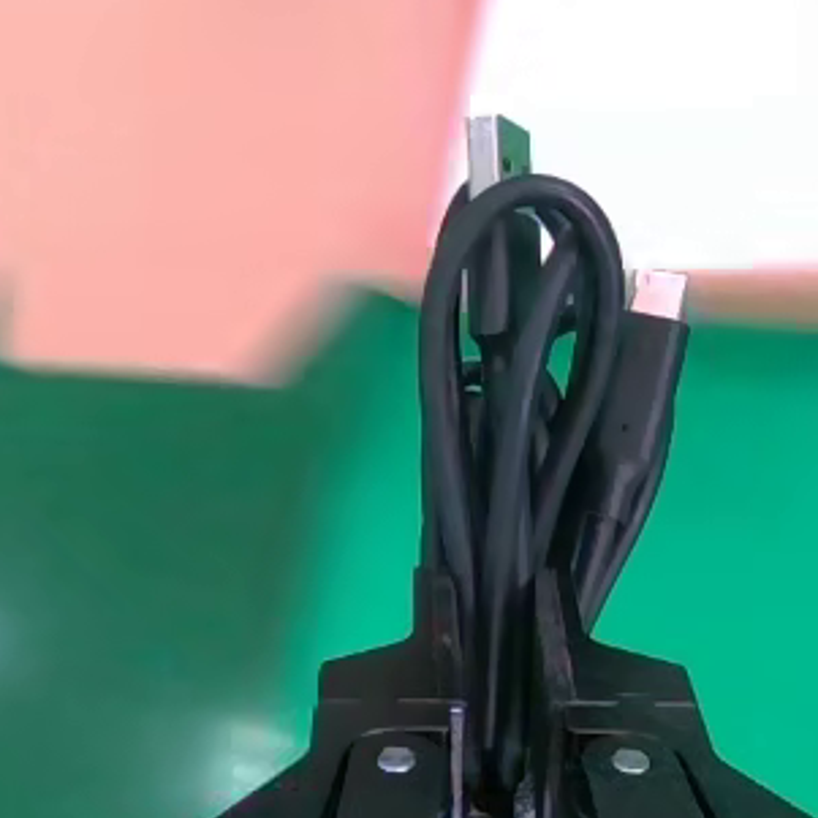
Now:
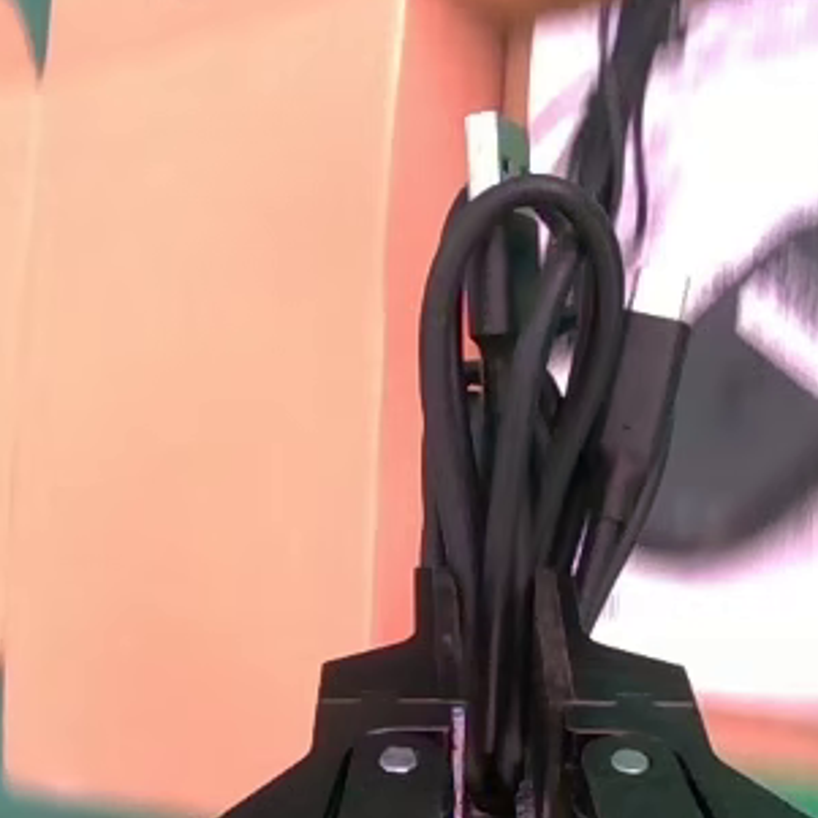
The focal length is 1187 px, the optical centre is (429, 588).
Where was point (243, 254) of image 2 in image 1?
out of view
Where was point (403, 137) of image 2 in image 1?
out of view
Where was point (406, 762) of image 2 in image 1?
on the gripper
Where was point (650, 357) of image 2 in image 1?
moved
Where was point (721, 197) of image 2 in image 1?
out of view
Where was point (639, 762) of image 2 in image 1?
on the gripper
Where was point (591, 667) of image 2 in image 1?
on the gripper
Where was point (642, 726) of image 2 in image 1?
on the gripper
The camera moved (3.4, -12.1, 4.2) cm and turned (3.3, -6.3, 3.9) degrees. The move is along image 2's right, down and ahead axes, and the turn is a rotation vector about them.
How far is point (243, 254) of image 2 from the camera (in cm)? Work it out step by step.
In image 1: out of view, so can't triangulate
Estimated depth ≈ 35.1 cm
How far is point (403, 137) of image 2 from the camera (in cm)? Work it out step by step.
In image 1: out of view, so can't triangulate
Estimated depth ≈ 32.3 cm
